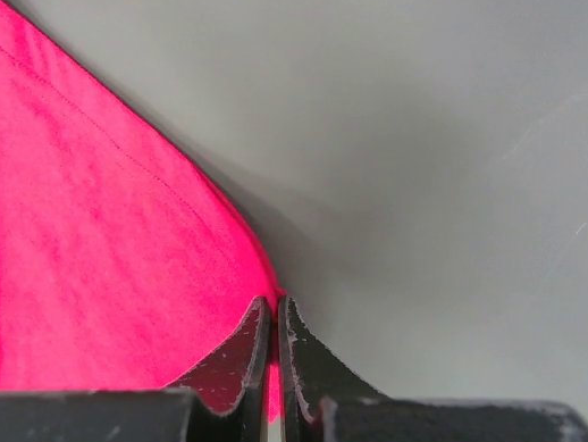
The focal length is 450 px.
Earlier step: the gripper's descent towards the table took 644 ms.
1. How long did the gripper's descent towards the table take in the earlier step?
644 ms
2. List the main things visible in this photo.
pink cloth, grey surface, dark gripper fingers
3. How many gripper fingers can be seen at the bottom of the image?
two
4. What's the straight distance from the spot at pixel (490, 40) over to the spot at pixel (438, 242)? Use m.
The actual distance between the spot at pixel (490, 40) and the spot at pixel (438, 242) is close to 0.06 m.
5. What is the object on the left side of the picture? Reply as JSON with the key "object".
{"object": "bright pink fabric"}
6. If I'm looking through this camera, how far away is the spot at pixel (6, 377)? Use m.
The distance from the camera to the spot at pixel (6, 377) comes out to 0.22 m.
